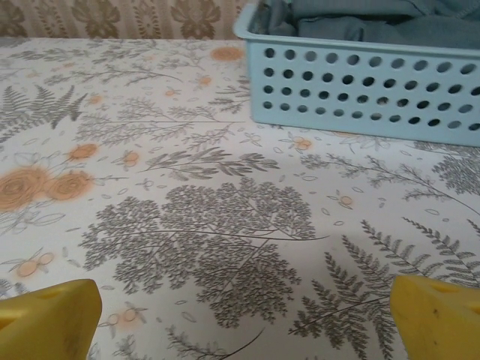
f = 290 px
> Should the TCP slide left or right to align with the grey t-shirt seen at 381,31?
right
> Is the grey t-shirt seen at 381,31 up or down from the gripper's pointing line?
up
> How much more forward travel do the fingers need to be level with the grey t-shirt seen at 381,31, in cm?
21.6 cm
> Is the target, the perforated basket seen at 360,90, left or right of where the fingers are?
right
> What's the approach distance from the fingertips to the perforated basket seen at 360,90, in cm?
15.2 cm
